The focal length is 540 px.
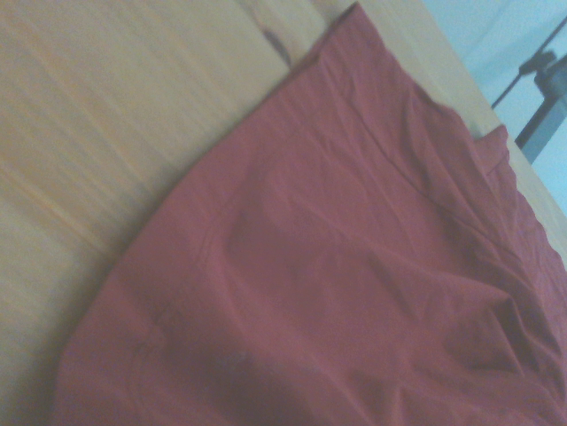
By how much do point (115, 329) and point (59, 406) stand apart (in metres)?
0.023

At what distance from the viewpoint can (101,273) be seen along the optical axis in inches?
5.90

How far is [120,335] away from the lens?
5.64 inches

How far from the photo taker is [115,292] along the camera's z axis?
14.6cm

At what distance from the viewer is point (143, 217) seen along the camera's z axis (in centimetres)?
16.7

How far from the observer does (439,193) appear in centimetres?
30.6

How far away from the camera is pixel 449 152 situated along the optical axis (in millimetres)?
325

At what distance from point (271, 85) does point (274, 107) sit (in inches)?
0.60

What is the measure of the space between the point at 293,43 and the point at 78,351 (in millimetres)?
185

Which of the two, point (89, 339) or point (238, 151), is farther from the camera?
point (238, 151)

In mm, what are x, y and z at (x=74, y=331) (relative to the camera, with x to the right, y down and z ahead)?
(-52, 30, 136)

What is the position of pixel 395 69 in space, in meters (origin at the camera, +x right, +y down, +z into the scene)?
(0.066, -0.085, 0.320)

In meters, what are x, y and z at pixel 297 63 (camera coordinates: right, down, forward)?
(0.007, -0.073, 0.262)

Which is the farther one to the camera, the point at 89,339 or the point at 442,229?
the point at 442,229

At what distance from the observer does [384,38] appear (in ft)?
1.129

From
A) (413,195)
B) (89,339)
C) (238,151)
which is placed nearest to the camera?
(89,339)

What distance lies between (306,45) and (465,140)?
0.407 feet

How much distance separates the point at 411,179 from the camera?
0.296 m

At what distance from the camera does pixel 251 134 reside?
0.214 m

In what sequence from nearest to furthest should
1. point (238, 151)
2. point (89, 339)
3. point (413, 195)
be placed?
point (89, 339) → point (238, 151) → point (413, 195)

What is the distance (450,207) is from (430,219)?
0.060 ft

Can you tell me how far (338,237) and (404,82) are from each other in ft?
0.456

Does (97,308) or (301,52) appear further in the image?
(301,52)
